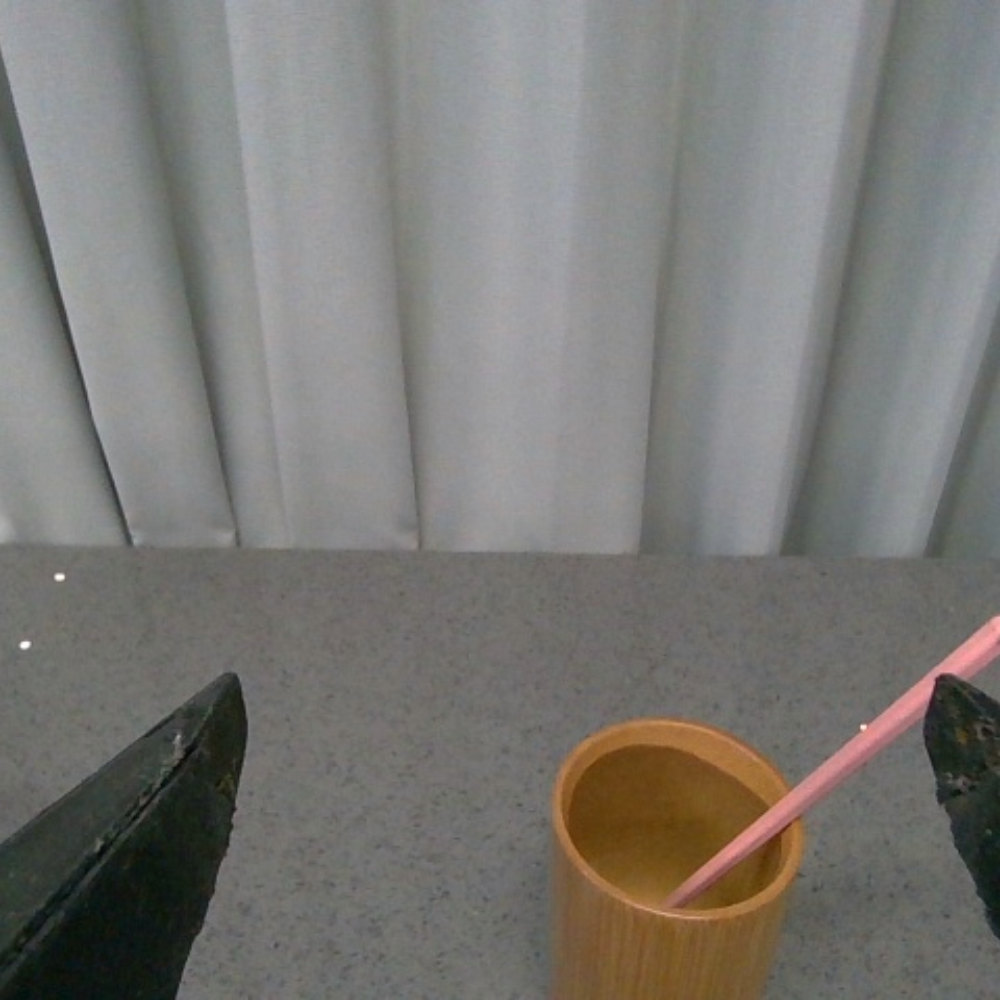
Query: Which one, up or down in the camera frame, makes the tool point straight at the cup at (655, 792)?
Result: down
Query: Does the cup appear on the left or right relative to the tool tip?
Result: right
Query: How much approach distance remains between the fingertips and the cup? Give it in cm. A rough figure will do. Say it as you would aloud.
Result: fifteen centimetres
